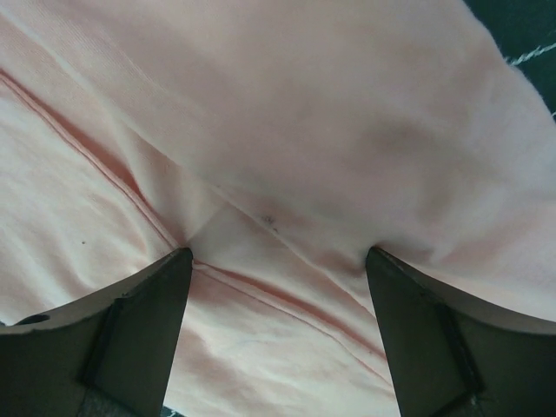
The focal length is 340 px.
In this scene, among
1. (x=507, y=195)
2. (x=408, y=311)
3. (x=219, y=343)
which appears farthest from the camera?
(x=219, y=343)

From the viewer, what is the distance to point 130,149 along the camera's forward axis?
12.8 centimetres

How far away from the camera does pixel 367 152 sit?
123mm

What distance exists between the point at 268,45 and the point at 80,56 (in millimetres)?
63

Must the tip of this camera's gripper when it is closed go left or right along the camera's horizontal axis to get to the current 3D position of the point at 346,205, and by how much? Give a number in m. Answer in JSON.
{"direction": "right", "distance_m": 0.027}

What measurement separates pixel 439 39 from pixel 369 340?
5.27 inches

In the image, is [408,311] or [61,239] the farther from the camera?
[61,239]

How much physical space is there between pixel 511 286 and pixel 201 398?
168 millimetres

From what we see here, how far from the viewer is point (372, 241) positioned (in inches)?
5.47

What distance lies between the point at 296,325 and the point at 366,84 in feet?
0.36

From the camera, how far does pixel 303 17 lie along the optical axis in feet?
0.35

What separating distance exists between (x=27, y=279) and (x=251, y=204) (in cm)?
11.6

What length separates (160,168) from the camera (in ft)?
0.43

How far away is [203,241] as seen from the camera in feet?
0.48

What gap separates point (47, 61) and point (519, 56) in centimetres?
15.9

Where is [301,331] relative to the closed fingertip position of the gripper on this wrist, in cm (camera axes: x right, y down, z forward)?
(1.1, 3.8, 1.5)

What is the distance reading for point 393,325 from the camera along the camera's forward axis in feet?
0.38

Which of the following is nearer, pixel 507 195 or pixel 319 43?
pixel 319 43

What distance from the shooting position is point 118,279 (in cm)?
15.5

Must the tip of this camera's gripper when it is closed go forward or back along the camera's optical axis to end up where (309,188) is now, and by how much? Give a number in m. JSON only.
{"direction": "back", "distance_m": 0.020}

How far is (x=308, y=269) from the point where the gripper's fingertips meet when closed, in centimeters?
1.5

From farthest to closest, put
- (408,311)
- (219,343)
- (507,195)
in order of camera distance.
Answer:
(219,343), (507,195), (408,311)

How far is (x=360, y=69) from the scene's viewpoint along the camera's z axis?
11.1 cm

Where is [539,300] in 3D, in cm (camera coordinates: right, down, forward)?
(11.3, 3.8, 14.7)

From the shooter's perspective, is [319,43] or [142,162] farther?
[142,162]

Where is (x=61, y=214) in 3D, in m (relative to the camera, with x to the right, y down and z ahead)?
(-0.092, 0.001, 0.140)

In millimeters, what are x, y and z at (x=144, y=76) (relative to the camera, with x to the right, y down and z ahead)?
(-47, -46, 115)
